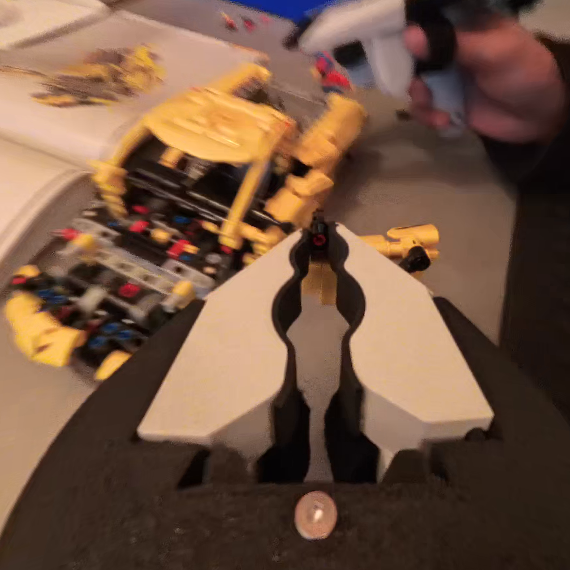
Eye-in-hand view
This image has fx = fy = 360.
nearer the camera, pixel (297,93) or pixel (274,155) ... pixel (274,155)
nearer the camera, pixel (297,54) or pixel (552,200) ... pixel (552,200)
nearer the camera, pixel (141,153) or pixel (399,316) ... pixel (399,316)
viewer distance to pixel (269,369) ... 78mm
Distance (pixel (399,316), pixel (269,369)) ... 35mm
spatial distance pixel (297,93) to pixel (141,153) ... 125mm
